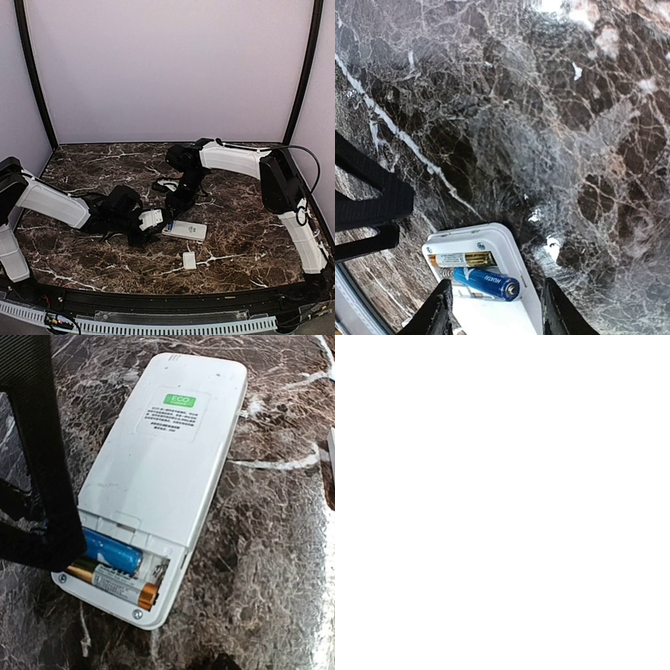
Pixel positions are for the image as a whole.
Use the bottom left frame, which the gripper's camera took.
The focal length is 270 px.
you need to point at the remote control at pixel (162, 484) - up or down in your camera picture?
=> Up
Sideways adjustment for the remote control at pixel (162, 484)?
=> 0.003 metres right
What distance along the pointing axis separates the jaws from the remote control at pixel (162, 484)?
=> Approx. 0.043 metres
